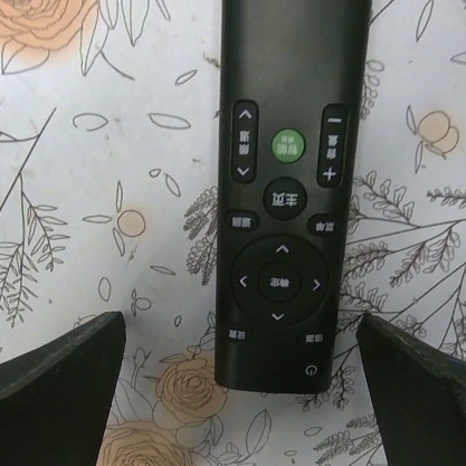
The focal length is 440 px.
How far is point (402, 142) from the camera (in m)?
0.133
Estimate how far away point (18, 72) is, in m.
0.130
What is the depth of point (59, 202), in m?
0.142
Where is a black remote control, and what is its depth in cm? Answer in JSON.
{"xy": [293, 58], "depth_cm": 11.5}
